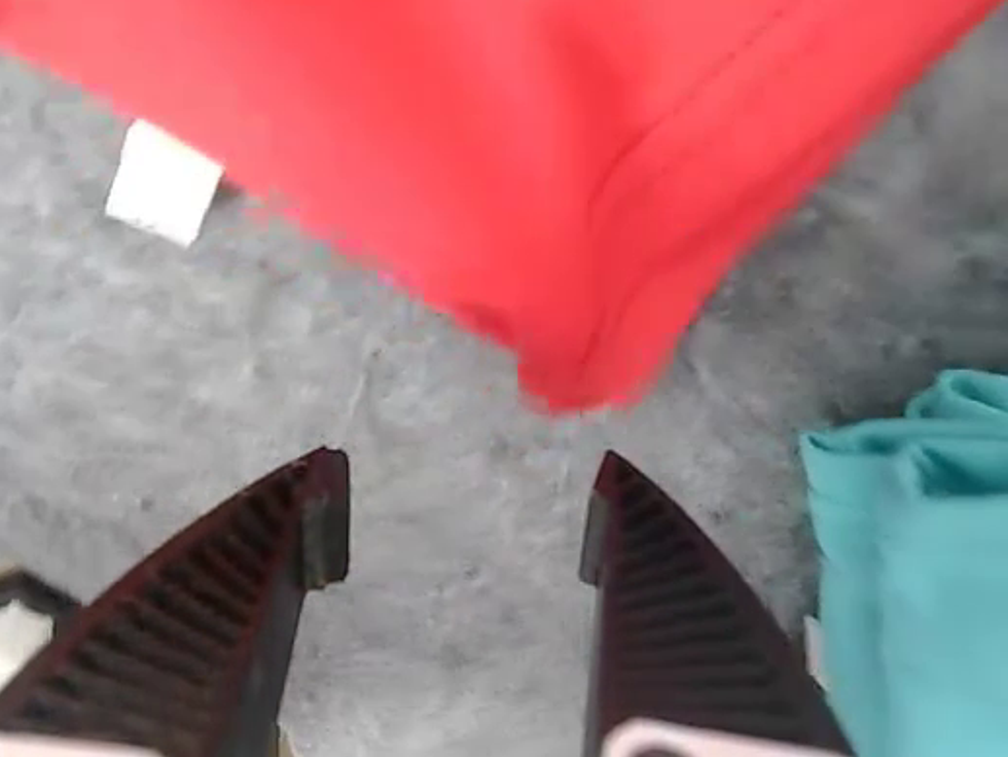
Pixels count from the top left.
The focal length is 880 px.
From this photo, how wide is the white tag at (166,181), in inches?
~0.6 inches.
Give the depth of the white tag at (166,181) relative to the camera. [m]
~0.147 meters.
